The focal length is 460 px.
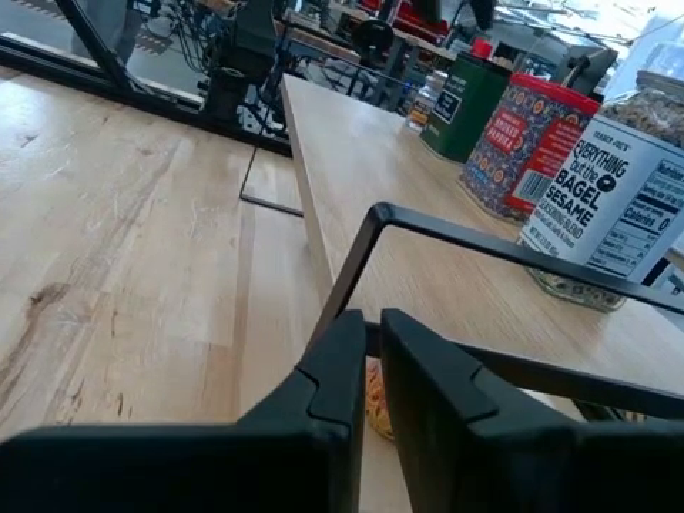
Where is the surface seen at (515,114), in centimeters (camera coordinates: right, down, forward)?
(10.6, -8.7, 28.4)

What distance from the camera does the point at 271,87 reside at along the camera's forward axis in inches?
28.23

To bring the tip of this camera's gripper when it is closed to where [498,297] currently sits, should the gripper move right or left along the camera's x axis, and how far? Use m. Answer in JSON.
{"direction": "right", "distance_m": 0.054}

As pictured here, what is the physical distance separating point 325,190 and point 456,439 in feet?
0.531

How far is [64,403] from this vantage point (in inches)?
9.36

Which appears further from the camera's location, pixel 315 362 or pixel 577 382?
pixel 577 382

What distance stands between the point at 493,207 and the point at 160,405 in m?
0.231

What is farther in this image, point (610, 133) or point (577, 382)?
point (610, 133)

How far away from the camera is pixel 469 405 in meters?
0.063

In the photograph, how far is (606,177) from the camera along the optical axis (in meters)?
0.200

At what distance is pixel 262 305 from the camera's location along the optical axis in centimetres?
37.7

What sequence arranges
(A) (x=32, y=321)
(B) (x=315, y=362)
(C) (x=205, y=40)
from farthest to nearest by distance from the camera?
1. (C) (x=205, y=40)
2. (A) (x=32, y=321)
3. (B) (x=315, y=362)

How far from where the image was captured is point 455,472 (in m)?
0.063

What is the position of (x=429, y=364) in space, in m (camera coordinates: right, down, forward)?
(0.014, 0.017, 0.076)

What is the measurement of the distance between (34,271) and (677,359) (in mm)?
371

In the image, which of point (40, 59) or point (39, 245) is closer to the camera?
point (39, 245)

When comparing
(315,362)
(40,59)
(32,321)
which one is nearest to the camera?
(315,362)

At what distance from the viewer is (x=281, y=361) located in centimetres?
33.1

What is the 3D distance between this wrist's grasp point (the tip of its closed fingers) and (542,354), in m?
0.077

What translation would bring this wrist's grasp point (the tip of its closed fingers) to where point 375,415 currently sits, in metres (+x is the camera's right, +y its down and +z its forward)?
(0.016, 0.090, 0.203)

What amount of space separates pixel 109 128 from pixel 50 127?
68mm

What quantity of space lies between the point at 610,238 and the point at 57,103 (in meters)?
0.595

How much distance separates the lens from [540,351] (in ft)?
0.515

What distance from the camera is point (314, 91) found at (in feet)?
1.460

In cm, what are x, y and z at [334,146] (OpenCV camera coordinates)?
(-0.5, -7.0, 29.1)

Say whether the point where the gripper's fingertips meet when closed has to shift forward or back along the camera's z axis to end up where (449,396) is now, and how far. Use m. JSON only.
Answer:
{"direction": "back", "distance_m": 0.044}

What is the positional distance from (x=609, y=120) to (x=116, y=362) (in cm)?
28.8
